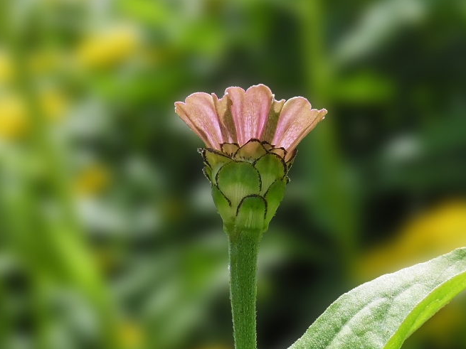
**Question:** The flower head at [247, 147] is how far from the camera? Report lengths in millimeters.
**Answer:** about 254 millimeters

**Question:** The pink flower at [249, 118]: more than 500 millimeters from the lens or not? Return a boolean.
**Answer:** false

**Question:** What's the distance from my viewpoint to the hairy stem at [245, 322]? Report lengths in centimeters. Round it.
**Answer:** about 26 centimeters

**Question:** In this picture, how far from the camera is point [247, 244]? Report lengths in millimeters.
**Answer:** about 263 millimeters

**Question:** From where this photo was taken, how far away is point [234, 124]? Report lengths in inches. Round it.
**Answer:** about 10 inches

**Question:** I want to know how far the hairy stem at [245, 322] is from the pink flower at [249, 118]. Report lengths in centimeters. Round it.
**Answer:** about 4 centimeters

